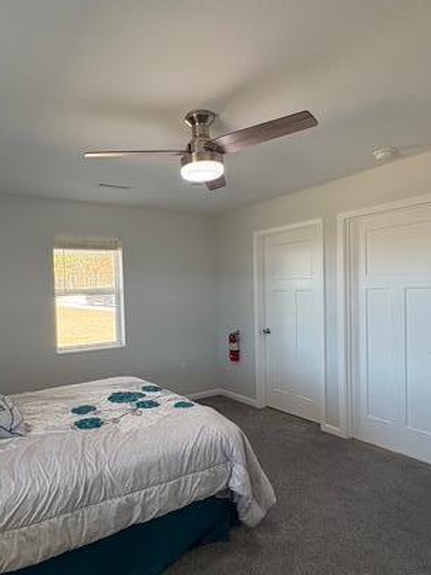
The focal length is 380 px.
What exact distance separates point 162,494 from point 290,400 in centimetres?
282

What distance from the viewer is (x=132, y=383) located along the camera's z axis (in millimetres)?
3182

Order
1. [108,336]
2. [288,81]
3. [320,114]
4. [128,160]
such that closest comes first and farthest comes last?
[288,81], [320,114], [128,160], [108,336]

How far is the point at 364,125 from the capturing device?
267 cm

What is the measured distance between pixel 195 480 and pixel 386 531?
4.20ft

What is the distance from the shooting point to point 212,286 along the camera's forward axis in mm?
5321

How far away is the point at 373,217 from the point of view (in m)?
3.73

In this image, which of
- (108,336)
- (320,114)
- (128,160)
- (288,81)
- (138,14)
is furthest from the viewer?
(108,336)

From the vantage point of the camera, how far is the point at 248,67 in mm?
1867

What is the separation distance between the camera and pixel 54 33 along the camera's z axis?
4.95ft

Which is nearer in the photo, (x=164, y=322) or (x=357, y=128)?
(x=357, y=128)

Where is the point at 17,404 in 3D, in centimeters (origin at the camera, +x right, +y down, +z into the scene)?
(-144, 85, 260)

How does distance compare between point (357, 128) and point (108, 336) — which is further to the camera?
point (108, 336)

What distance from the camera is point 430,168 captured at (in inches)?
130

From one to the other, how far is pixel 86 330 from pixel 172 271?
4.40 ft

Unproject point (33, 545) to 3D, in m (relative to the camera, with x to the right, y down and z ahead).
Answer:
(-0.78, 1.10, 1.51)

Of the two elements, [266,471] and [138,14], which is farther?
[266,471]

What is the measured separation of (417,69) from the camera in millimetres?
2036

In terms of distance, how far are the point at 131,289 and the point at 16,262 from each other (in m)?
1.35

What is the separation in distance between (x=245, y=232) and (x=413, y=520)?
3314 millimetres

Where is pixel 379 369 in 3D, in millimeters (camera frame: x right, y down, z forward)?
(1464, 758, 3713)

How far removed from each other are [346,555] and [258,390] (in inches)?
103

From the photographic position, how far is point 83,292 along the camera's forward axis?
4.27 m
